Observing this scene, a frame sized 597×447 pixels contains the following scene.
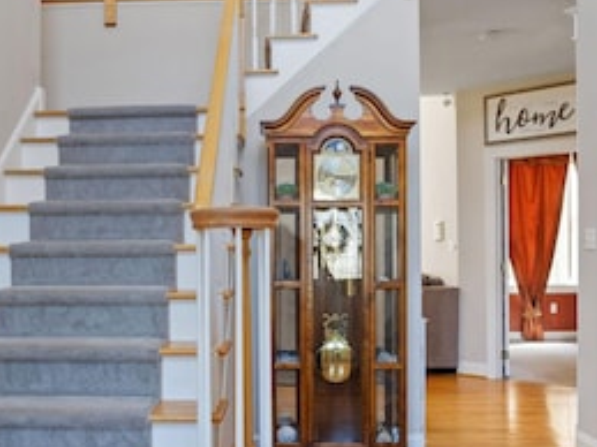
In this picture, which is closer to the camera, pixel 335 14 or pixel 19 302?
pixel 19 302

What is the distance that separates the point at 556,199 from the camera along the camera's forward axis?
957cm

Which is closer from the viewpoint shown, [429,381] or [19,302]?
[19,302]

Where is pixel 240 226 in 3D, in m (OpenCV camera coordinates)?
(-0.15, 0.01, 2.05)

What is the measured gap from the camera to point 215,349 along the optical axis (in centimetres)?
261

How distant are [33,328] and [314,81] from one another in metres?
2.11

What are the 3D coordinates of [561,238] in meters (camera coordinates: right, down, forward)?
(3.32, 0.21, 10.12)

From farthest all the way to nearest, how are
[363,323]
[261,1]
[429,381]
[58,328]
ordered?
1. [429,381]
2. [261,1]
3. [363,323]
4. [58,328]

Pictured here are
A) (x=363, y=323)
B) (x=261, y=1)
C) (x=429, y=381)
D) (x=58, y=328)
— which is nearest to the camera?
(x=58, y=328)

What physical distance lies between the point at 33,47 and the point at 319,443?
8.58ft

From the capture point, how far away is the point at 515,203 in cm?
981

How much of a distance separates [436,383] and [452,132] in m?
2.80

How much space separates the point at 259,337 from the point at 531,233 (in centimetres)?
810

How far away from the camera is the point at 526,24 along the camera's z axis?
5.24 m

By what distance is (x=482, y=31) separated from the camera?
540cm

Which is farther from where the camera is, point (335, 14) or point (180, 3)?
point (180, 3)

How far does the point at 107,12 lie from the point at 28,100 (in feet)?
5.01

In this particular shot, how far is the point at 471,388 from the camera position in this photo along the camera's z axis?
6.47m

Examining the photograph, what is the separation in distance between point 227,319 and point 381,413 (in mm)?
1266

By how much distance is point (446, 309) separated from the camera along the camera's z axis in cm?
734

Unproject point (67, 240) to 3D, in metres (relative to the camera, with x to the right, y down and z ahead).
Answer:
(-1.04, 0.08, 3.51)

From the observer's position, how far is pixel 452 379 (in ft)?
22.9

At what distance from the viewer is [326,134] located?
4.03 meters
